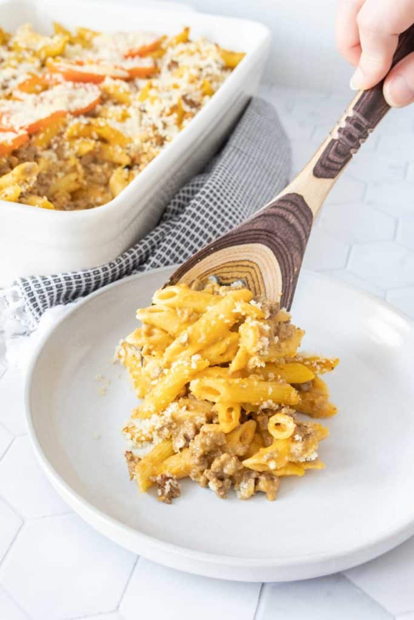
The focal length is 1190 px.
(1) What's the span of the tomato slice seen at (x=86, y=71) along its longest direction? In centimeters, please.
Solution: 6.0 cm.
